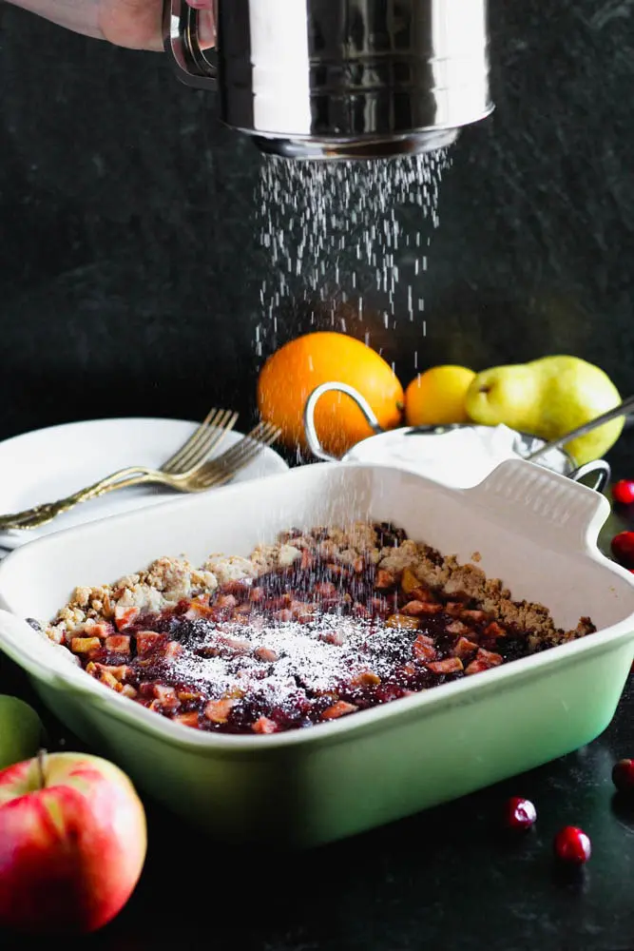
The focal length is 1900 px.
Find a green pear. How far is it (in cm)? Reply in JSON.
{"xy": [548, 401], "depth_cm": 110.5}
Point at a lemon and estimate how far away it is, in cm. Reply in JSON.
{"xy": [438, 396], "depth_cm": 112.8}
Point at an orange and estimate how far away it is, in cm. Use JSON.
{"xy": [332, 407], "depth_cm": 110.7}
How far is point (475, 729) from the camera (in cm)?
77.4
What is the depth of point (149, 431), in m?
1.124
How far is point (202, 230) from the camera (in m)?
1.152
